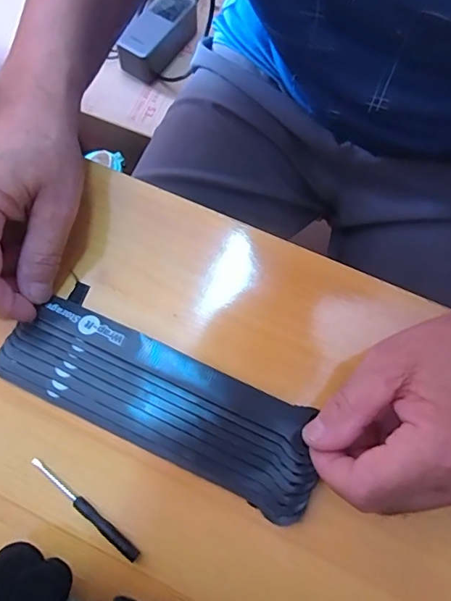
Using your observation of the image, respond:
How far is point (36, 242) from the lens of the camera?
0.272m

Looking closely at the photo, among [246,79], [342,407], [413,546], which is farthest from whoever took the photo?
[246,79]

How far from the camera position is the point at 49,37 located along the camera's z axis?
0.906 ft

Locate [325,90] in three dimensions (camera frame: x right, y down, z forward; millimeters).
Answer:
(75, -159, 343)

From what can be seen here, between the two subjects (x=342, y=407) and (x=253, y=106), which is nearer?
(x=342, y=407)

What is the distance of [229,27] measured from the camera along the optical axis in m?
0.454

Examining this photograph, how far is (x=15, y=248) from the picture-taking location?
0.917ft

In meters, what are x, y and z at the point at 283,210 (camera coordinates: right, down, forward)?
(0.060, -0.094, 0.475)

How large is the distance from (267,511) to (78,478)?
0.357 ft

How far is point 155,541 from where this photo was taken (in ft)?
0.852

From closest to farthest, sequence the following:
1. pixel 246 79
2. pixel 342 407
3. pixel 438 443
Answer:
pixel 438 443 → pixel 342 407 → pixel 246 79

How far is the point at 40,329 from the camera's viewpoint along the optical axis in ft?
0.931

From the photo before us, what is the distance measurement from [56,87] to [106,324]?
145 millimetres

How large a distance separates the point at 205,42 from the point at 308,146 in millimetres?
171

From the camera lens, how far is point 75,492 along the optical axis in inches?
10.44

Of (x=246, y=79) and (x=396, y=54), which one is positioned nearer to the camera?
(x=396, y=54)

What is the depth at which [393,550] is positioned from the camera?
26.7 cm

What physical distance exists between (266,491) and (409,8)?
10.90 inches

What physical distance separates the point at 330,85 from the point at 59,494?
0.326 m

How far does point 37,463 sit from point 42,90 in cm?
22.0

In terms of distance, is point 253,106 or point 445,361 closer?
point 445,361

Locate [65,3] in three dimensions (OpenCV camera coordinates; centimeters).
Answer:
(-10.0, -18.6, 28.1)

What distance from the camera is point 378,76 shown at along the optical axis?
30.8cm
